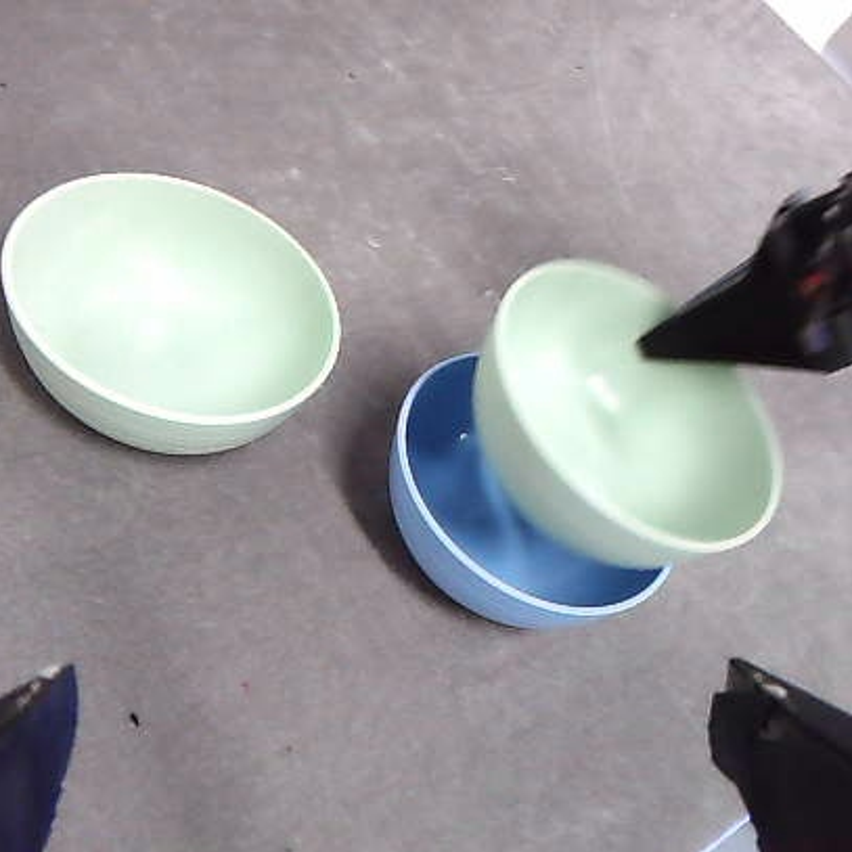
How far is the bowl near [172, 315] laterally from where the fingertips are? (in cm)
left: 11
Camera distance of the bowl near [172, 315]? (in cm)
45
